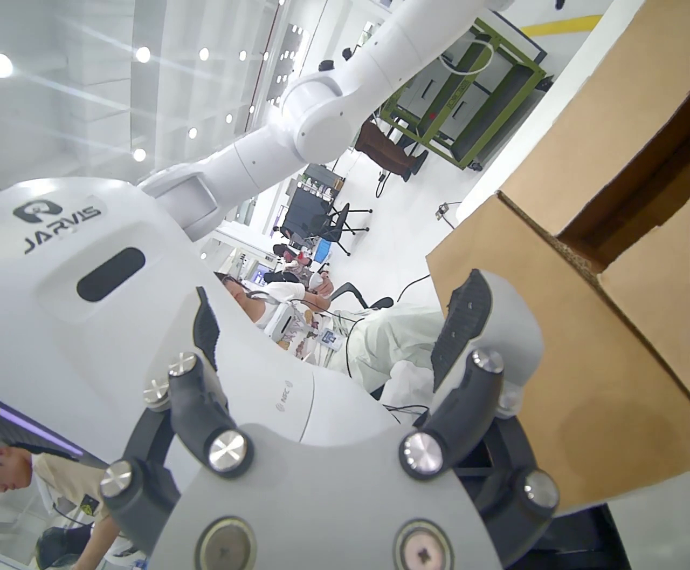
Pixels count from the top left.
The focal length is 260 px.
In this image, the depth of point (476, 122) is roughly 161.5 cm.
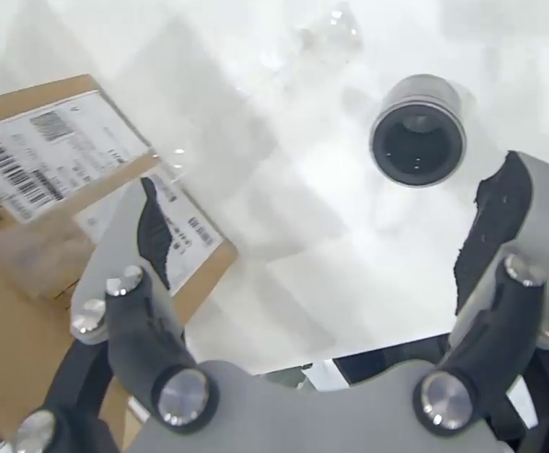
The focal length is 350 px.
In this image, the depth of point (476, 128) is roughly 21.5 cm.
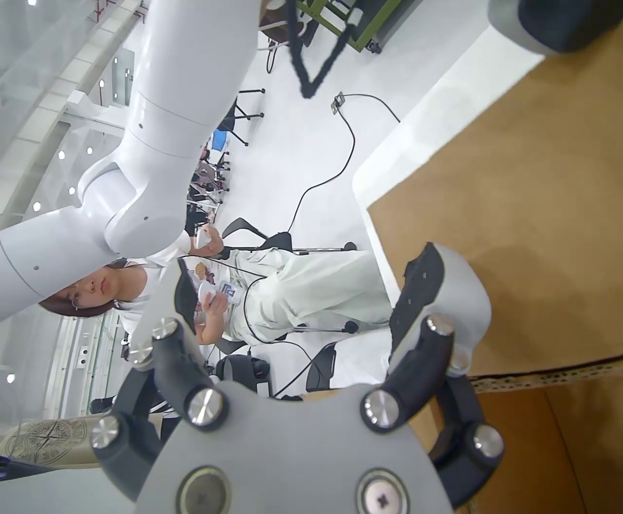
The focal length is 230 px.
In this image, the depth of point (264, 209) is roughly 241.0 cm.
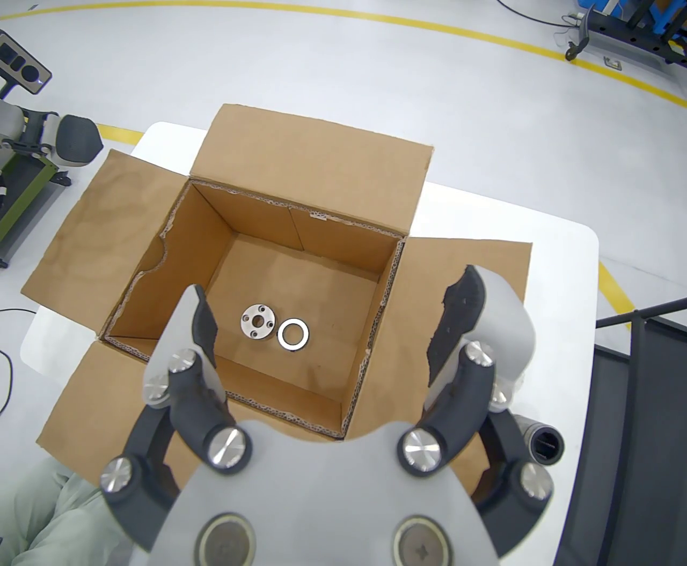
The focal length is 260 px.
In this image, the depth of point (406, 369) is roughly 24.3 cm.
